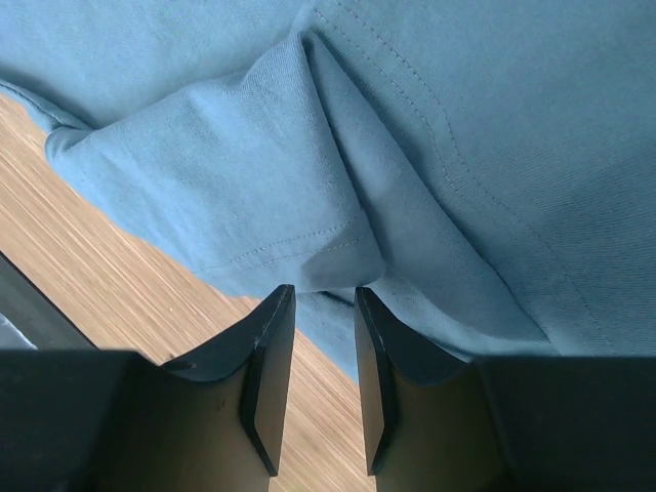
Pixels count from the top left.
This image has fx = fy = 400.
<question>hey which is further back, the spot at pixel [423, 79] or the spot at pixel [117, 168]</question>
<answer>spot at pixel [117, 168]</answer>
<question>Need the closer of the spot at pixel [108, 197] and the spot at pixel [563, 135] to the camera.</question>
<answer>spot at pixel [563, 135]</answer>
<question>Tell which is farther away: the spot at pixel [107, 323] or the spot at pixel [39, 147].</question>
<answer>spot at pixel [107, 323]</answer>
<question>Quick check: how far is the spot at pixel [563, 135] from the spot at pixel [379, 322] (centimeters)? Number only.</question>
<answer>7.2</answer>
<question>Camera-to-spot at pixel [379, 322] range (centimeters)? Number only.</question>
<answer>10.3</answer>
